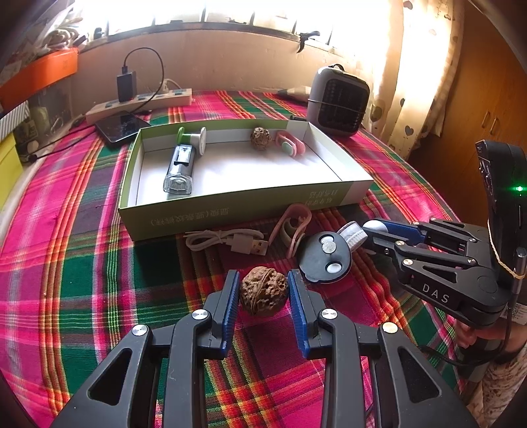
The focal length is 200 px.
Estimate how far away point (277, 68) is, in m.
0.50
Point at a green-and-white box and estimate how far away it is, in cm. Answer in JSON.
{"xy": [231, 214], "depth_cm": 15.6}
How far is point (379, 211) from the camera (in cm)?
22.0
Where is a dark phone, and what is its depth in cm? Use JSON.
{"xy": [122, 130], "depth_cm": 24.2}
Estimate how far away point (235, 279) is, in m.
0.11
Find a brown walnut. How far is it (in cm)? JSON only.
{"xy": [263, 291], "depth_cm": 10.5}
